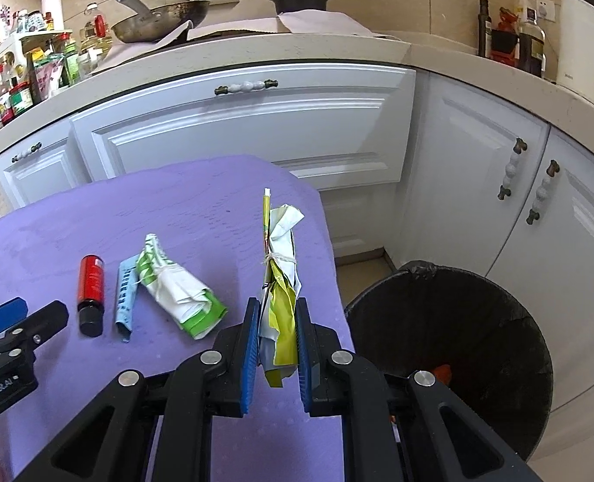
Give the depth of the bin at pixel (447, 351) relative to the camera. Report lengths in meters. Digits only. 0.320
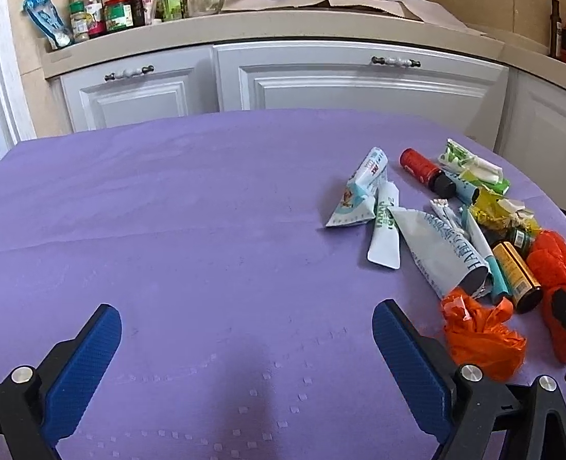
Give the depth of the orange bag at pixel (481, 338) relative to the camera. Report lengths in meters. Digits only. 0.126
